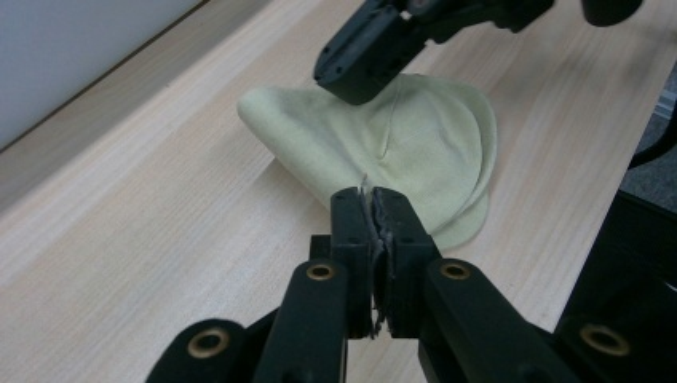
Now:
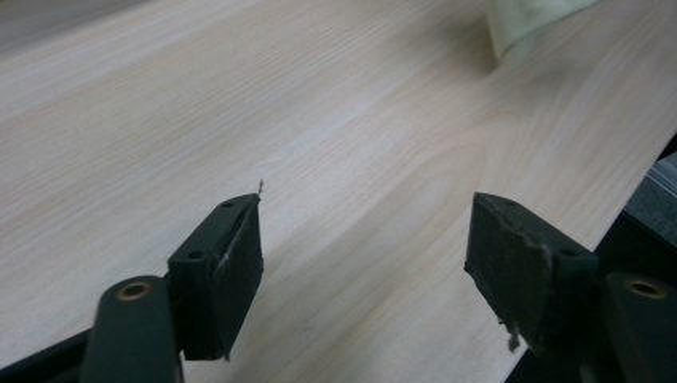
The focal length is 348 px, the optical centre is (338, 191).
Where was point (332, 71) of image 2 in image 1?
[253, 192]
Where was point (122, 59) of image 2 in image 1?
[48, 235]
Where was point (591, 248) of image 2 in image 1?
[545, 333]
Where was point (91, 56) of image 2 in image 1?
[18, 239]
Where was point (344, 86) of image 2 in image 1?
[265, 208]
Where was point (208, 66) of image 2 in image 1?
[130, 220]
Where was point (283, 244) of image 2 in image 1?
out of view
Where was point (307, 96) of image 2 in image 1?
[229, 229]
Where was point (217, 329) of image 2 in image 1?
on the gripper
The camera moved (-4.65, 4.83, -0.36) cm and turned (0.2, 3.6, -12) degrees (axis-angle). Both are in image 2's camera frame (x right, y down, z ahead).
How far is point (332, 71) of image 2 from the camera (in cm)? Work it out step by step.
Same point in image 1: (253, 192)
Lens distortion: small
Corrected for the turn = (253, 192) rotated by (-0.2, -3.6, 12) degrees = (231, 173)
Parallax in y = 173 − 71 = 102 px
Pixels from centre = 173 − 191 = -18 px
Depth = (focal length × move down − pixels from centre × move ahead) / parallax = (348 × 4.83 − (-18) × (-0.36)) / 102 = (1680.84 − 6.48) / 102 = 1674.36 / 102 = 16.4 cm
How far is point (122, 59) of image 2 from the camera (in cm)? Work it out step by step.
Same point in image 1: (48, 235)
Lens distortion: small
Corrected for the turn = (48, 235) rotated by (-0.2, -3.6, 12) degrees = (6, 172)
Parallax in x = 6 − 122 = -116 px
Pixels from centre = 6 − 338 = -332 px
Depth = (focal length × move right − pixels from centre × move ahead) / parallax = (348 × (-4.65) − (-332) × (-0.36)) / (-116) = (-1618.2 − 119.52) / (-116) = -1737.72 / (-116) = 15.0 cm
